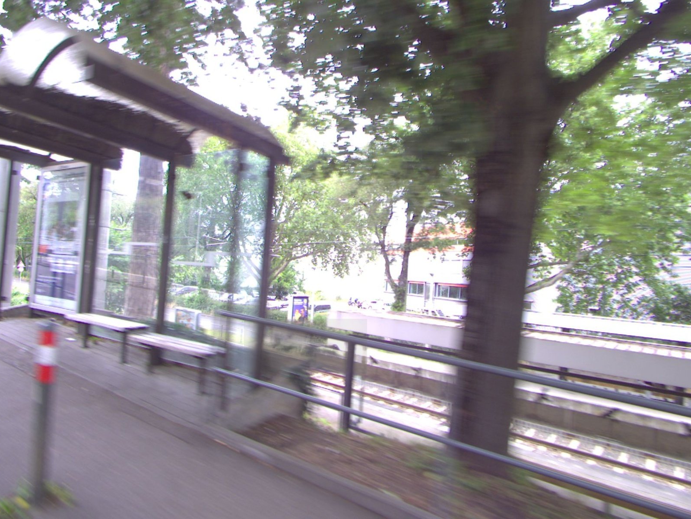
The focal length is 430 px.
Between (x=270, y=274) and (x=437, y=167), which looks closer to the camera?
(x=437, y=167)

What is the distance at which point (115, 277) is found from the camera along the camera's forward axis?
18.0m

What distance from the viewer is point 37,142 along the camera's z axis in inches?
194

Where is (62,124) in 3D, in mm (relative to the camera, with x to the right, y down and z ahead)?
(-2519, -1157, 3808)

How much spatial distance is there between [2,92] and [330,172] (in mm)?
5954

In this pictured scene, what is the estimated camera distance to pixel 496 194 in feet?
10.6

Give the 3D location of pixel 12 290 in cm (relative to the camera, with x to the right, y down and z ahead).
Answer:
(-606, 54, 770)

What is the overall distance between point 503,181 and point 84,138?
12.3ft

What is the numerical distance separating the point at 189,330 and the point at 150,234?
5172mm

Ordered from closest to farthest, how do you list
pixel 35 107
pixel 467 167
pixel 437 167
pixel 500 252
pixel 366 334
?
pixel 467 167 → pixel 437 167 → pixel 500 252 → pixel 35 107 → pixel 366 334

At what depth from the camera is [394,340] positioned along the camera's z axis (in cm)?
930

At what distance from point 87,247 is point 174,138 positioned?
2.14m

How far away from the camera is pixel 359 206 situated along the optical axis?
108ft

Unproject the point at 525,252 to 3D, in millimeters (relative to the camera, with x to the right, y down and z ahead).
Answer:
(1336, -47, 3175)

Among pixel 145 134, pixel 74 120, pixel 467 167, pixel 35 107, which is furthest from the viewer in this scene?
pixel 145 134

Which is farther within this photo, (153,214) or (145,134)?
(153,214)

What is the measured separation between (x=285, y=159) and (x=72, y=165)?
3.68m

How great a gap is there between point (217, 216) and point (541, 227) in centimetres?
4394

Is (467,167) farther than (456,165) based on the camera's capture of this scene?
No

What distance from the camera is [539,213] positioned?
3.22 meters

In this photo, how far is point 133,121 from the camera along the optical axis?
168 inches

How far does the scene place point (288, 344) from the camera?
2322cm

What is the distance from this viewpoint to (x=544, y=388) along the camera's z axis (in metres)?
16.3
